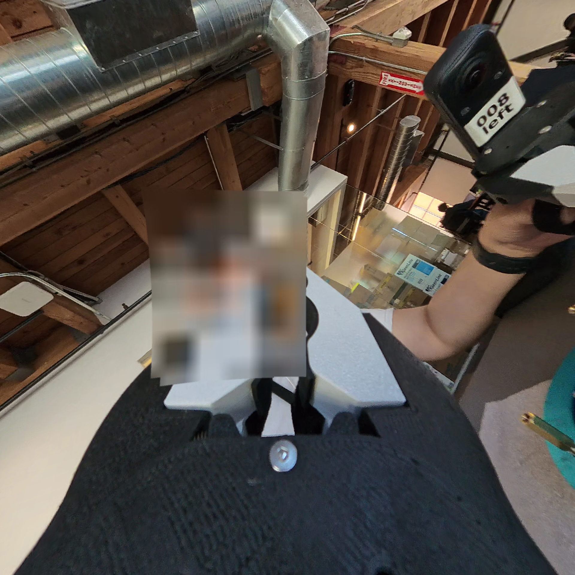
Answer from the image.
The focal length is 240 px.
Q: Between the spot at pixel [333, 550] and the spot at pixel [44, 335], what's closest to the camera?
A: Checking the spot at pixel [333, 550] against the spot at pixel [44, 335], the one with less depth is the spot at pixel [333, 550].
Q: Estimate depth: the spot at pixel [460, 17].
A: Looking through the camera, the spot at pixel [460, 17] is about 4.69m away.
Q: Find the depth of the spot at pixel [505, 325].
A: From the lens, the spot at pixel [505, 325] is about 0.30m away.
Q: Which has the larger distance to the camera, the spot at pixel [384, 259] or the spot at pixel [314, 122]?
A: Out of the spot at pixel [384, 259] and the spot at pixel [314, 122], the one further from the camera is the spot at pixel [384, 259].
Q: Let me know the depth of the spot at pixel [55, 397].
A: The spot at pixel [55, 397] appears at a camera distance of 2.26m.
